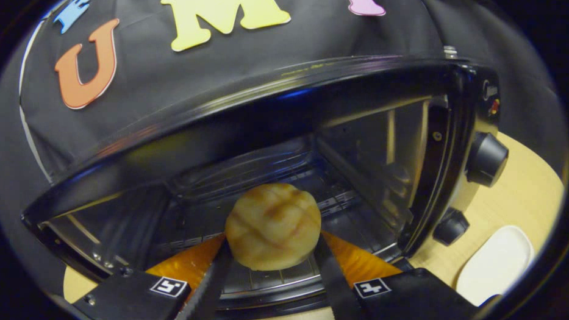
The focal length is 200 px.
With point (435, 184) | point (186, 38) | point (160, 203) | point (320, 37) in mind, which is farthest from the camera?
point (320, 37)

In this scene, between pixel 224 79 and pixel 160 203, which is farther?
pixel 224 79

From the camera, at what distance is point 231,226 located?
0.12 meters

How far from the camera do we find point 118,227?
0.12 m

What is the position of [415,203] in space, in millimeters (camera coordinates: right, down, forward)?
(94, 35, 114)

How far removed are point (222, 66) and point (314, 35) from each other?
0.944ft

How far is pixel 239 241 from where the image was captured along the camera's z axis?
116 mm

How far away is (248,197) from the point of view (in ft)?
0.42

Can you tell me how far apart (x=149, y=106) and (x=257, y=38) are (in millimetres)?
367

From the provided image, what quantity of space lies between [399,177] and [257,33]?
539 millimetres

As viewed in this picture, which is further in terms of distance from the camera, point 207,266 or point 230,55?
point 230,55

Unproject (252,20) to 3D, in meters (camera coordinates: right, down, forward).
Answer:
(-0.085, -0.451, 0.413)

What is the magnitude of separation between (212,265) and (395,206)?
143 mm

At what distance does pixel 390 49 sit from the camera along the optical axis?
510 millimetres

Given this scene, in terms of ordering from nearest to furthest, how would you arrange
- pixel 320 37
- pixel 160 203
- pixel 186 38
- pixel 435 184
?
pixel 435 184
pixel 160 203
pixel 186 38
pixel 320 37

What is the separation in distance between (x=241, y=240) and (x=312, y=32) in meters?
0.60

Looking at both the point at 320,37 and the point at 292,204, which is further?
the point at 320,37

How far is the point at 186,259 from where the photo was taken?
0.10m

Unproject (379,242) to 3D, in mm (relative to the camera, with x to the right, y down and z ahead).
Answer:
(89, 86, 150)

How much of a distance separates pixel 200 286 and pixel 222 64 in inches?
21.10

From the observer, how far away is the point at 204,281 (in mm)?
77

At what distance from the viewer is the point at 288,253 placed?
0.11 metres

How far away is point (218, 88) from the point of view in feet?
1.53
